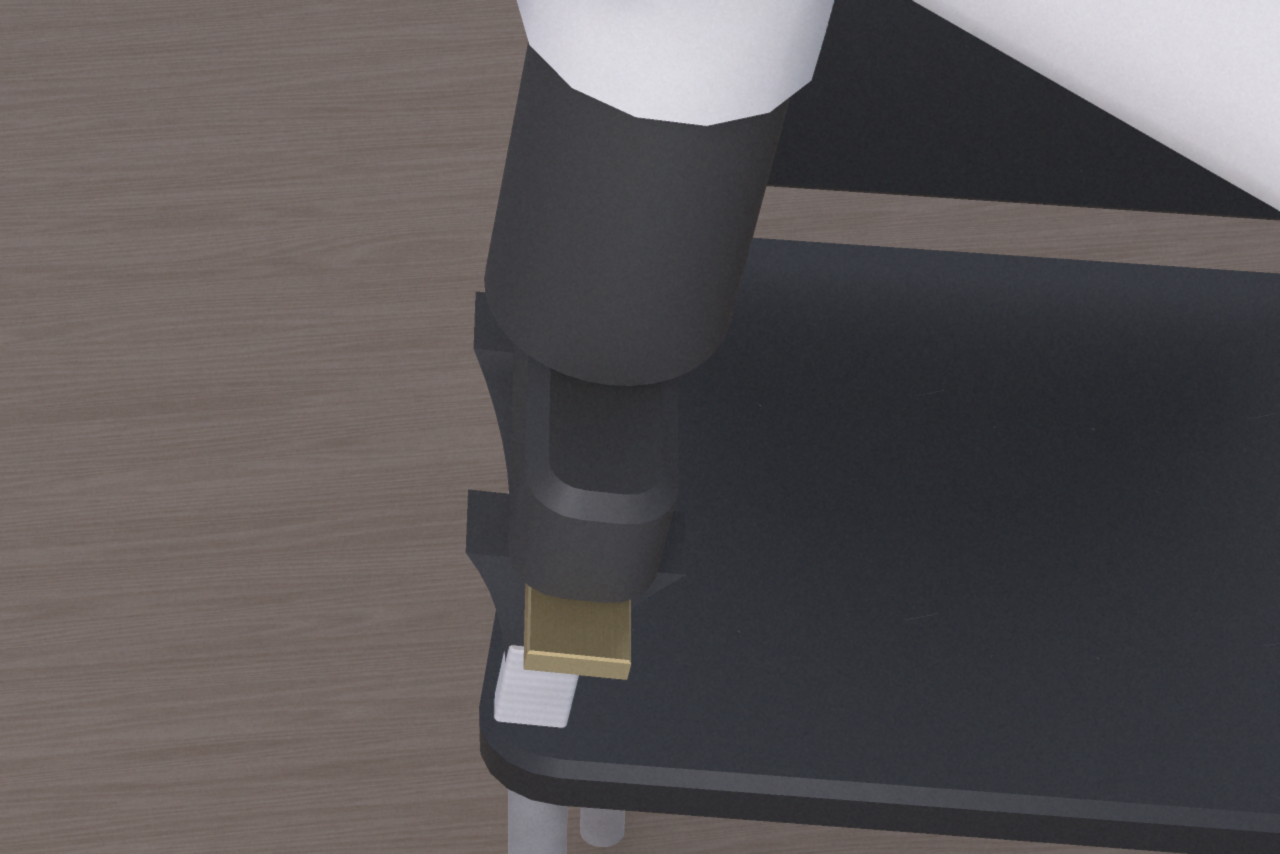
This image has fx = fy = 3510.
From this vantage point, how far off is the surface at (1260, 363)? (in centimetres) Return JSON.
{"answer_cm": 184.0}
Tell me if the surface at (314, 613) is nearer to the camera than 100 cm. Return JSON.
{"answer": false}
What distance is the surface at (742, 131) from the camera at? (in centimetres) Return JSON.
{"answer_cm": 63.1}
